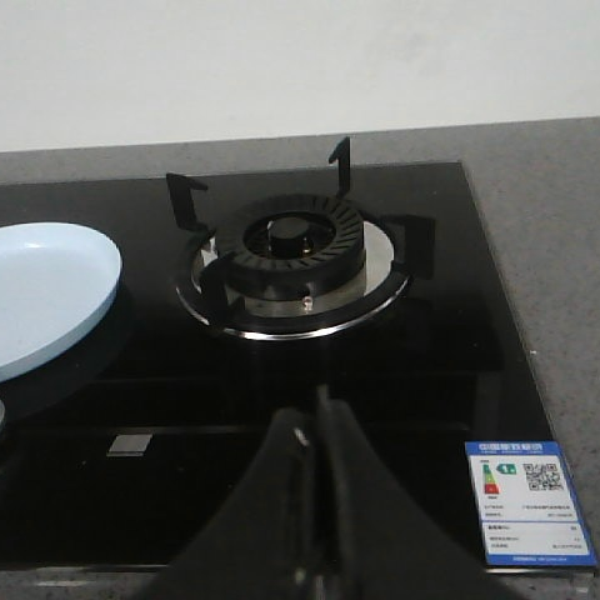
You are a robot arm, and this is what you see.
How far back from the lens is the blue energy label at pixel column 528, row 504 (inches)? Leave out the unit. 11.3
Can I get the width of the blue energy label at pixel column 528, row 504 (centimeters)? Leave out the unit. 4.6
